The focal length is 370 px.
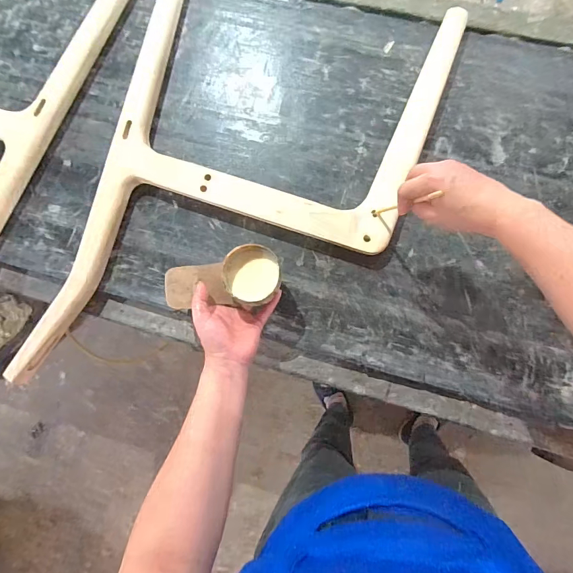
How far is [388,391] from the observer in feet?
1.89

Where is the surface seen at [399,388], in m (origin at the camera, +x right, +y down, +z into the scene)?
(0.174, 0.155, 0.573)

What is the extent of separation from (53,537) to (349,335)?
1.34 metres

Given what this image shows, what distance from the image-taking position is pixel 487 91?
22.35 inches

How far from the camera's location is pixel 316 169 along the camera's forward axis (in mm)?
597

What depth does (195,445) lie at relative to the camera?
42.3 centimetres

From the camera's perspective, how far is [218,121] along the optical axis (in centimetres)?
62.7

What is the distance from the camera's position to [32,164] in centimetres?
65.0

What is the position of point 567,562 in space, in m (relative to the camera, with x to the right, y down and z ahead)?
(0.802, 0.779, 1.076)

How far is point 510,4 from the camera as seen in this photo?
4.041 ft

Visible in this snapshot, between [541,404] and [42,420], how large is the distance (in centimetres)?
144.3

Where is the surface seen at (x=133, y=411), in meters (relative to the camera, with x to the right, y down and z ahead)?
(-0.503, 0.407, 1.287)

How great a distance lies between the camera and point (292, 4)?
0.61m

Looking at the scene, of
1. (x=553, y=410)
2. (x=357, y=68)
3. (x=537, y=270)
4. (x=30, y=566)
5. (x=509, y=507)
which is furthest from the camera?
(x=30, y=566)

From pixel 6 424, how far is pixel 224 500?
1353 mm

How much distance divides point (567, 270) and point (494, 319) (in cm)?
27.3

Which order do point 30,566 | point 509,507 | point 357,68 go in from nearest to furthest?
point 357,68 → point 509,507 → point 30,566

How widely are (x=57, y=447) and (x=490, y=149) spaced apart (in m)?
1.55

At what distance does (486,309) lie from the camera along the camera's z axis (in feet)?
1.81

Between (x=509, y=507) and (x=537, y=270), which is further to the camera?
(x=509, y=507)

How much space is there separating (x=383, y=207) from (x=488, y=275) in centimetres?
19.2

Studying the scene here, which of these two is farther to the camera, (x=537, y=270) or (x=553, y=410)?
(x=553, y=410)

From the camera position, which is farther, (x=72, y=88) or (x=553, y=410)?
(x=72, y=88)
